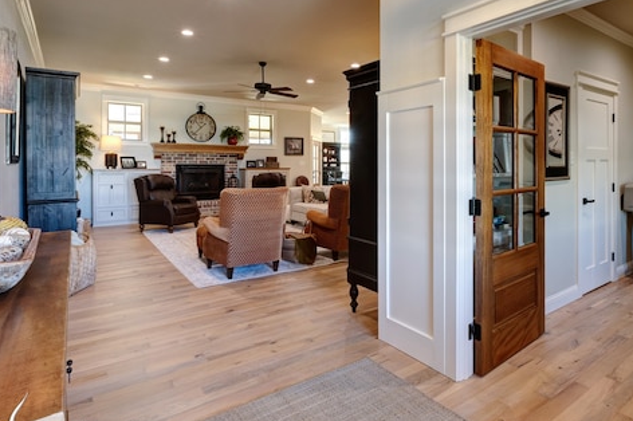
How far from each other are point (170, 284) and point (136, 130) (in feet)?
18.1

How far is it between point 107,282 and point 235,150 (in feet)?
17.3

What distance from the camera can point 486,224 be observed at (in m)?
2.14

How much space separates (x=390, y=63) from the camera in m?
2.47

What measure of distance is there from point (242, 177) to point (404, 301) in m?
7.44

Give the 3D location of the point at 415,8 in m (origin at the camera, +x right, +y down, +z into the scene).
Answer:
(0.61, -1.26, 2.26)

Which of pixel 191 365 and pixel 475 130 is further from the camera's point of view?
pixel 191 365

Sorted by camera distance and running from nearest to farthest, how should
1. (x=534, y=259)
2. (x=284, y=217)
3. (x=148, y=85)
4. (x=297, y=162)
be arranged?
(x=534, y=259) → (x=284, y=217) → (x=148, y=85) → (x=297, y=162)

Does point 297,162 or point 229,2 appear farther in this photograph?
point 297,162

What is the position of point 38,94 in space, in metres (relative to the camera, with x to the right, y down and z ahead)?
(-2.80, -1.20, 4.16)

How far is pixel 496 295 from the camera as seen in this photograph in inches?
89.9

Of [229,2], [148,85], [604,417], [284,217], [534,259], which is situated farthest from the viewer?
[148,85]

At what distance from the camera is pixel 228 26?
4395 millimetres

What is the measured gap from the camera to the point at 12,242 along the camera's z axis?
1.19 metres

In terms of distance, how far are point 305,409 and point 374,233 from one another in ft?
4.27

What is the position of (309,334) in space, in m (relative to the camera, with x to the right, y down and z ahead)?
(-0.04, 0.91, 2.95)

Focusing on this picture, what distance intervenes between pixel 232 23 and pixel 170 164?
5067 millimetres

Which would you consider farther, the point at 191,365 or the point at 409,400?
the point at 191,365

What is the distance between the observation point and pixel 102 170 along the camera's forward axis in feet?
26.5

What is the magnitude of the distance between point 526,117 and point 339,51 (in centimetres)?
345

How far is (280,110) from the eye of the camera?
9.90 m

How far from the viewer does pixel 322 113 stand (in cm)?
1137

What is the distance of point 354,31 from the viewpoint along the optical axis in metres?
4.43
